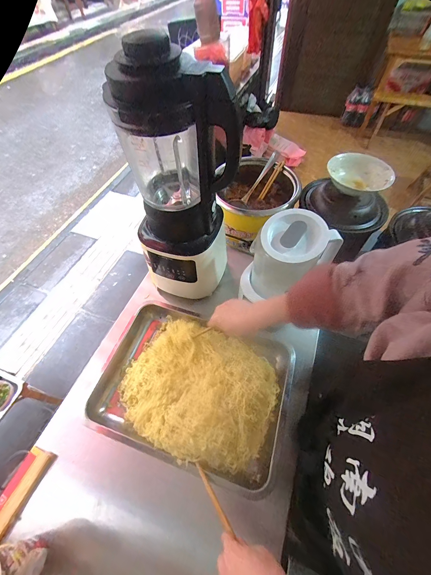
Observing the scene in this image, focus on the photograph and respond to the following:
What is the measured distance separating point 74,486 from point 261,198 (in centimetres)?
181.3

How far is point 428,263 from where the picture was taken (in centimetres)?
26.2

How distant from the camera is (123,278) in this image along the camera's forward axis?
6.001 ft

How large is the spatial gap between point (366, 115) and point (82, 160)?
2589 mm

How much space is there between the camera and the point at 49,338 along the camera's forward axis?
156.9cm

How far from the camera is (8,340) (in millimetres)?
1438

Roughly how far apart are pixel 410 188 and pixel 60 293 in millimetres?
2465

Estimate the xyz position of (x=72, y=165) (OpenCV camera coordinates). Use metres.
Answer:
(-1.392, -1.189, 2.362)

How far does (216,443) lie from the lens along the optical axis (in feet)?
1.411

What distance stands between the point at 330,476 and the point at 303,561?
0.734ft

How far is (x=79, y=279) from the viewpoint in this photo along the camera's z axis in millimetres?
1758

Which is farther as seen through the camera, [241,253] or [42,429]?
[42,429]

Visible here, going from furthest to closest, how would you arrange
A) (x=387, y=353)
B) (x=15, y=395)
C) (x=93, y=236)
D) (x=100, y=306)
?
(x=93, y=236), (x=100, y=306), (x=15, y=395), (x=387, y=353)

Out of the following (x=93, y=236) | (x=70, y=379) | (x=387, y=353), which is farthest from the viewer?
(x=93, y=236)

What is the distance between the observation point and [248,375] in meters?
0.506

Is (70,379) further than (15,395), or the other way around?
(70,379)

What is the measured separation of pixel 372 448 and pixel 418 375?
0.301 feet

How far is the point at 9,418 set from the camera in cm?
119.3

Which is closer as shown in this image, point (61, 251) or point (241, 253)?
point (241, 253)

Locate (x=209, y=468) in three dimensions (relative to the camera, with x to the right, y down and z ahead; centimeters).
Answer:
(-1.1, 32.3, 44.0)

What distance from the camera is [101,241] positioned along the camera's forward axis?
1.900m

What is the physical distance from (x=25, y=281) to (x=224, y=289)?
5.640 feet

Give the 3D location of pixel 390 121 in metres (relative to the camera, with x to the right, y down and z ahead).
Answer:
(1.525, -1.446, 2.104)
